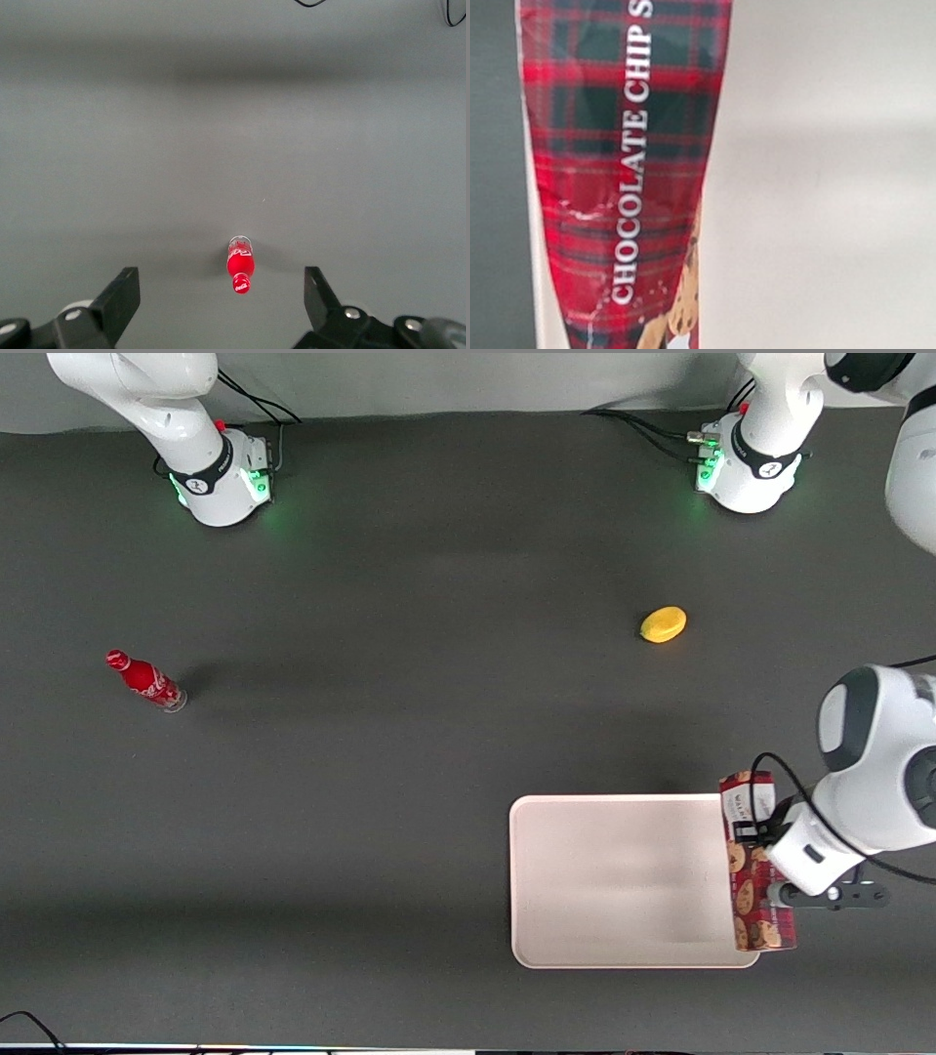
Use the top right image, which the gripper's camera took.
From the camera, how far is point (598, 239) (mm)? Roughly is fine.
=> 100 mm or so.
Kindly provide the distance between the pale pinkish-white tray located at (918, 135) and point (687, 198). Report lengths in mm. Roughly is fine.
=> That's roughly 229 mm.
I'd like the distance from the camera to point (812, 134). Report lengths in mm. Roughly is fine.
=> It's about 293 mm away.
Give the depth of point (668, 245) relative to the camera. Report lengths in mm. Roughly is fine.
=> 106 mm.
